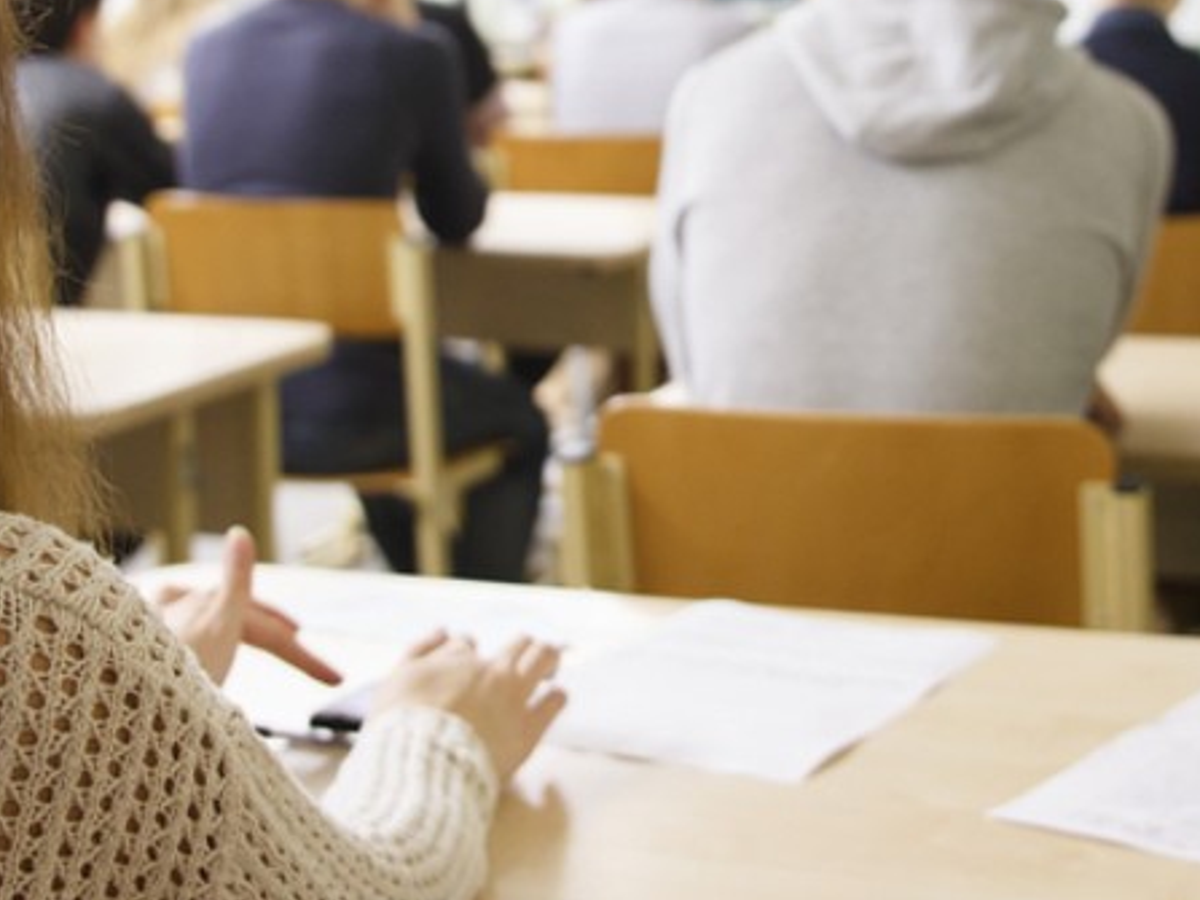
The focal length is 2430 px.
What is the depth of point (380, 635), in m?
1.718
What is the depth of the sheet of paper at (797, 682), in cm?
153.2
